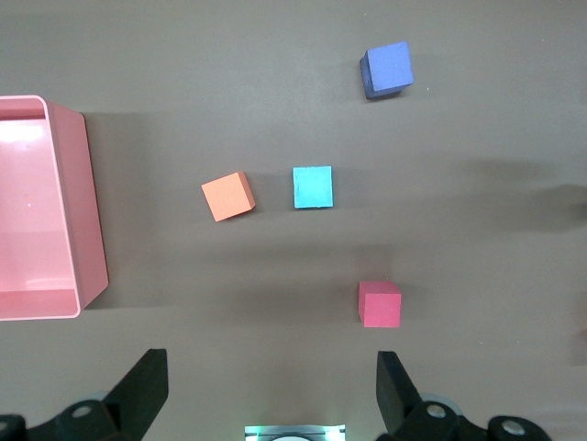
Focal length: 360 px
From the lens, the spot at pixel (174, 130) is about fifty-eight centimetres away.
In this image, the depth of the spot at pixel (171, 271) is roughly sixty-three centimetres.
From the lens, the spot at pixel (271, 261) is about sixty-two centimetres away.
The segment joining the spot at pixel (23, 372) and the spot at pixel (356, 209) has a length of sixty-nine centimetres.
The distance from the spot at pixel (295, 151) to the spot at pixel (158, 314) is thirty-eight centimetres.
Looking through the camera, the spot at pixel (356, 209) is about sixty-one centimetres away.
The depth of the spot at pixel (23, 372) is sixty-six centimetres.
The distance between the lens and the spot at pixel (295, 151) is fifty-nine centimetres.
